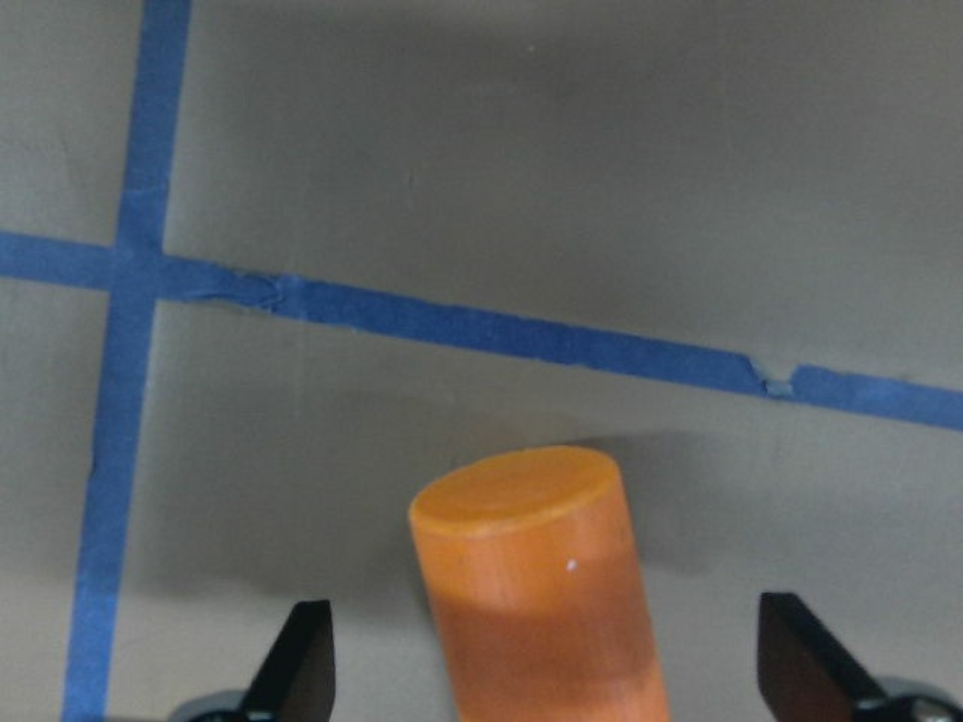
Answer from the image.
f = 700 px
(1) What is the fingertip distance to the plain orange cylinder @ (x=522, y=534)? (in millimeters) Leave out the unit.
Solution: 37
